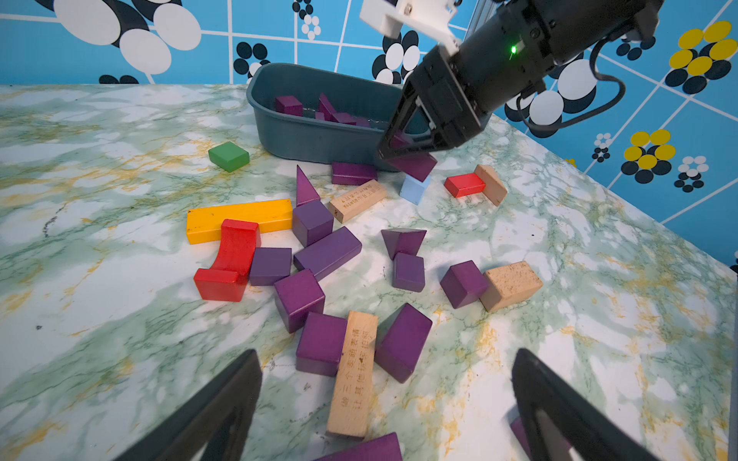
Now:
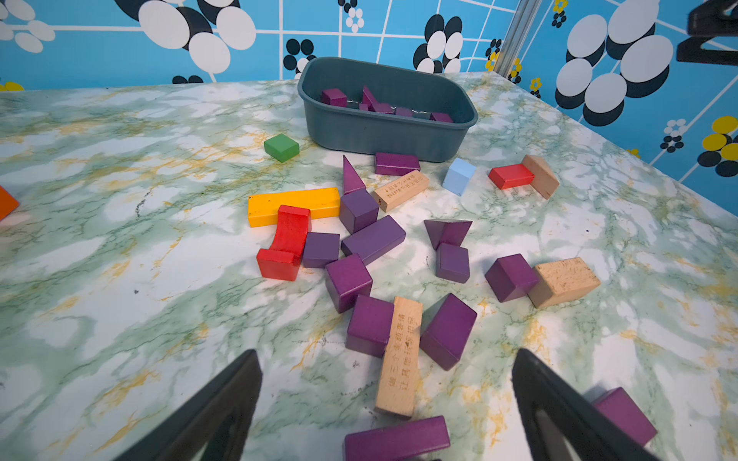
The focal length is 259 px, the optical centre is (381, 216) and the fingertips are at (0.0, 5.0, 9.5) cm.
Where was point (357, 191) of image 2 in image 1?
[310, 203]
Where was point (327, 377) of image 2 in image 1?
[274, 404]
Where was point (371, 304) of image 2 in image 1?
[323, 322]
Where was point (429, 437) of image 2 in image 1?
[381, 457]
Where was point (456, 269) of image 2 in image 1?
[411, 278]
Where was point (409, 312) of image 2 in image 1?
[364, 326]
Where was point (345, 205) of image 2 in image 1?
[298, 218]
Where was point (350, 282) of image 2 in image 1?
[300, 299]
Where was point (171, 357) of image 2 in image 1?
[83, 402]
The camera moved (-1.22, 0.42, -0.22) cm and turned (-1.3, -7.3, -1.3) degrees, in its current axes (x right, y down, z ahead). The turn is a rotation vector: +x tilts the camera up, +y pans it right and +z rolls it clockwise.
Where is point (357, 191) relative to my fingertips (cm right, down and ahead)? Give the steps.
Same point in image 1: (310, 203)
Lens distortion: small
Corrected for the turn = (310, 203) rotated by (1.3, 7.3, 1.3) degrees = (345, 196)
Shift in x = 345 − 357 = -12 px
Pixels from centre = 345 − 381 = -36 px
Depth = (focal length × move right − pixels from centre × move ahead) ÷ shift = (259 × (-1.22) − (-36) × (-0.22)) ÷ (-12) = (-315.98 − 7.92) ÷ (-12) = -323.9 ÷ (-12) = 27.0 cm
Right of the camera ≈ -2.5 cm
Down from the camera ≈ -2.4 cm
From the fingertips = (right, down, depth) − fingertips = (-2.5, -2.4, 27.0) − (0.0, 5.0, 9.5) = (-2.5, -7.4, 17.5) cm
Is that point where the fingertips would close? no
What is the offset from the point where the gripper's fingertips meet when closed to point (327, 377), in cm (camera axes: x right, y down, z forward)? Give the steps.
Same point in image 1: (274, 404)
Lens distortion: small
Corrected for the turn = (274, 404) rotated by (1.3, 7.3, 1.3) degrees = (308, 385)
Shift in x = 308 − 327 = -19 px
Pixels from centre = 308 − 381 = -73 px
Depth = (focal length × move right − pixels from centre × move ahead) ÷ shift = (259 × (-1.22) − (-73) × (-0.22)) ÷ (-19) = (-315.98 − 16.06) ÷ (-19) = -332.04 ÷ (-19) = 17.5 cm
Right of the camera ≈ -3.7 cm
Down from the camera ≈ 10.2 cm
From the fingertips = (right, down, depth) − fingertips = (-3.7, 10.2, 17.5) − (0.0, 5.0, 9.5) = (-3.7, 5.2, 8.0) cm
Is that point where the fingertips would close? no
